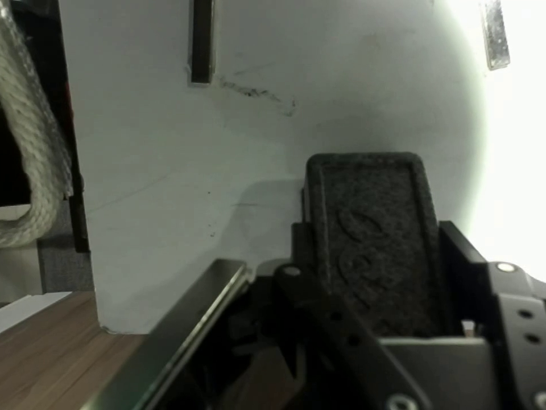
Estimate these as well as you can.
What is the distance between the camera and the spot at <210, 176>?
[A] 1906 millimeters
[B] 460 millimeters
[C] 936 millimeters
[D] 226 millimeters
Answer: D
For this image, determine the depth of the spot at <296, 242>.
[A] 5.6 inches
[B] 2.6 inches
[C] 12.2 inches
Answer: A
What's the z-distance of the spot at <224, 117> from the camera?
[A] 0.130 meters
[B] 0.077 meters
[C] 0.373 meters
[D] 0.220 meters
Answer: D
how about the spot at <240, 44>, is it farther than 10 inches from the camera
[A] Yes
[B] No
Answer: B
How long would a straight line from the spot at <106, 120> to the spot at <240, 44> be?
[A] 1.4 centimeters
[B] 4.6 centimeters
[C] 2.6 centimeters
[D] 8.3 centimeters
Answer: D
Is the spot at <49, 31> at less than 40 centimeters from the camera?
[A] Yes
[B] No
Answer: A
